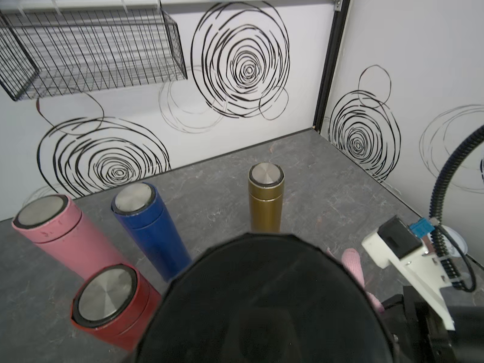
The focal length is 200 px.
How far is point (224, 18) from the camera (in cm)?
53.5
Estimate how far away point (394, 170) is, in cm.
65.4
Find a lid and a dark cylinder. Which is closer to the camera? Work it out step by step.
Lid: at (266, 174), depth ≈ 34.0 cm
Dark cylinder: at (138, 206), depth ≈ 29.1 cm
Depths: 29.1 < 34.0
Closer to the camera: dark cylinder
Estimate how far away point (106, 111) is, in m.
0.541
